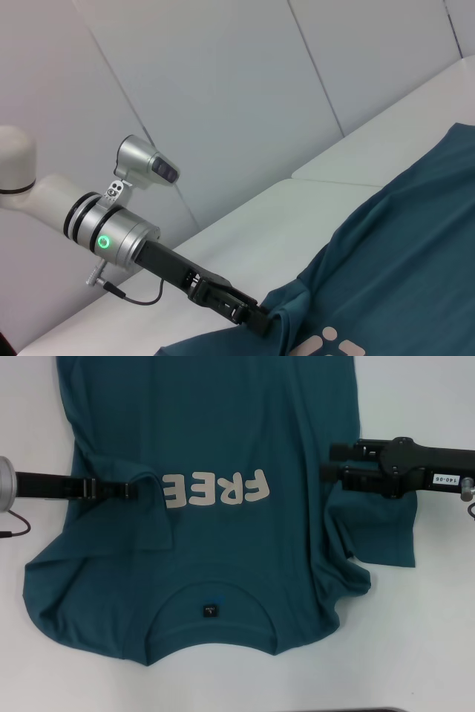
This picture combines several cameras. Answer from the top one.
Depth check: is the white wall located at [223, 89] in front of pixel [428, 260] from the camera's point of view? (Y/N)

N

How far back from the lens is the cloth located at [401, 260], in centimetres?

approx. 49.7cm

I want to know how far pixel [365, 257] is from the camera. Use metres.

approx. 0.537m

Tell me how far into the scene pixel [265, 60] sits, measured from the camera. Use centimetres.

approx. 95.5cm

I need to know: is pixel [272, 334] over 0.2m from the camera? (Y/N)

Y

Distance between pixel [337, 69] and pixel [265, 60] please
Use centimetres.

approx. 18.3cm

